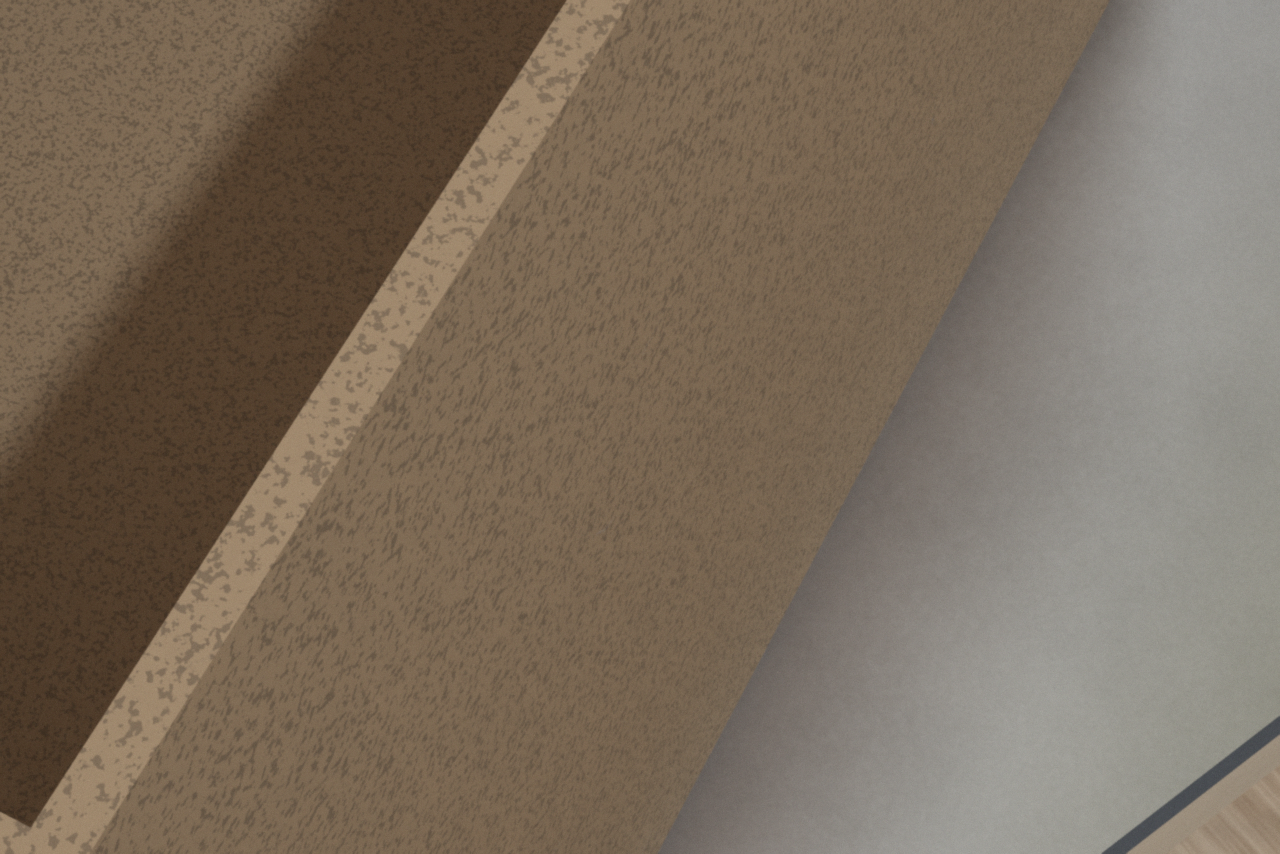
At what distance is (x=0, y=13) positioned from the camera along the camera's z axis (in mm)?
463

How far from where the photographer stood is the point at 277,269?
0.439 m

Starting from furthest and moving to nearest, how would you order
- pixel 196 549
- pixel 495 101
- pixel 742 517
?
1. pixel 495 101
2. pixel 196 549
3. pixel 742 517

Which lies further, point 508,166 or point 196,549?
point 196,549

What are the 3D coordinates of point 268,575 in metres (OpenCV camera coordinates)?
(-0.025, 0.010, 0.176)

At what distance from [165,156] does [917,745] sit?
16.2 centimetres

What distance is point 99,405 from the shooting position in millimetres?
427

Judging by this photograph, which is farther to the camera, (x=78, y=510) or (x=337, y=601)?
(x=78, y=510)

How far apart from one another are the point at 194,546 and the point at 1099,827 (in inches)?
5.78

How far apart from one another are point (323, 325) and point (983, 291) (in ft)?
0.361

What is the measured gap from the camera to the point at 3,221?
443 millimetres

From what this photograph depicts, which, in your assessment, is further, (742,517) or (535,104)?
(742,517)

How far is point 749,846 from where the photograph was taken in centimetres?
39.6

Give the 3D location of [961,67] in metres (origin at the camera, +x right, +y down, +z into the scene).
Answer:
(0.043, -0.048, 0.350)

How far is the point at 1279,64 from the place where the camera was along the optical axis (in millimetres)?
462

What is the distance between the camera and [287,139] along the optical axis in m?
0.451

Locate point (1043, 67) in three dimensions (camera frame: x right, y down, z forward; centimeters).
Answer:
(6.5, -5.8, 42.5)

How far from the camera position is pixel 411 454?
194mm

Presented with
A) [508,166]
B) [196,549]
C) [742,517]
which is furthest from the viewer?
[196,549]

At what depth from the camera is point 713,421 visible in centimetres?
29.5

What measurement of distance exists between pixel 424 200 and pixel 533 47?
0.036m

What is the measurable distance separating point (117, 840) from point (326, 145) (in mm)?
291

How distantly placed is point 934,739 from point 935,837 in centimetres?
1.6
